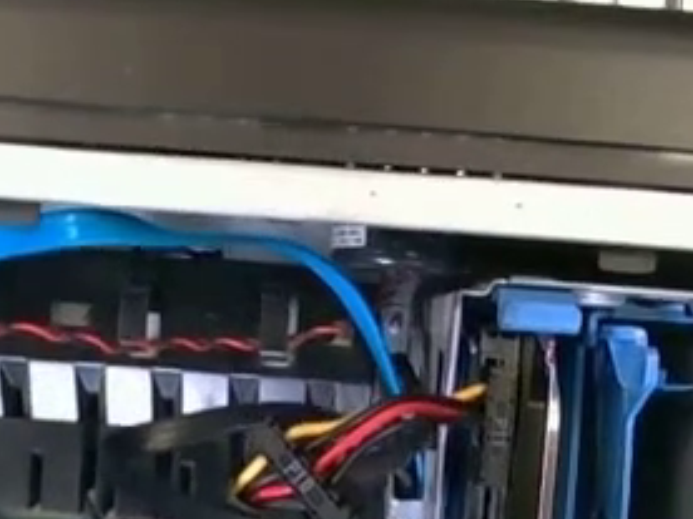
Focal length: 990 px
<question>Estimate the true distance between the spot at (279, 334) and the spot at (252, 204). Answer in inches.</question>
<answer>2.6</answer>
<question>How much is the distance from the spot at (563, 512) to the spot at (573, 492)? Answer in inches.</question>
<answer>0.2</answer>
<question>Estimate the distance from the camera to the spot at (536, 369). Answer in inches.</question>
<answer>8.3</answer>
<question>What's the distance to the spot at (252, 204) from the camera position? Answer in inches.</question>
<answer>7.6</answer>
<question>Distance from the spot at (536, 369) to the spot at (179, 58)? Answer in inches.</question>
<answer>3.8</answer>
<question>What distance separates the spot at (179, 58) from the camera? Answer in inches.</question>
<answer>7.7</answer>
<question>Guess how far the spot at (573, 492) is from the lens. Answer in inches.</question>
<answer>9.6</answer>
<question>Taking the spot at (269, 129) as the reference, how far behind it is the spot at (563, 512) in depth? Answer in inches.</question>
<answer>1.9</answer>
